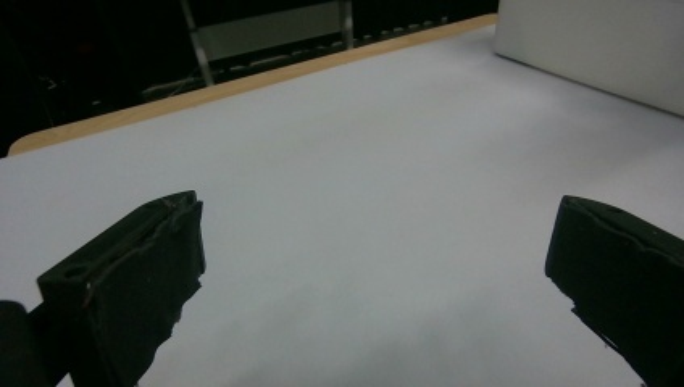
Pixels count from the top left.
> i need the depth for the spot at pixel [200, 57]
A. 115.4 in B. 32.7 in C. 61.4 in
C
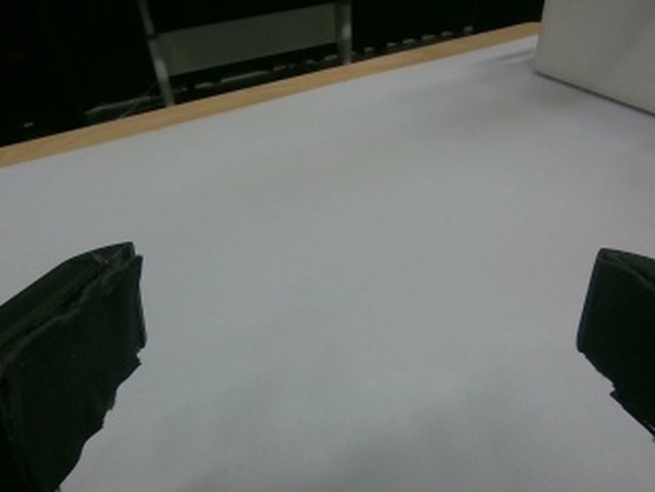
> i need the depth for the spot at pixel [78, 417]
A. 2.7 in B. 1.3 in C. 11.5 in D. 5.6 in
A
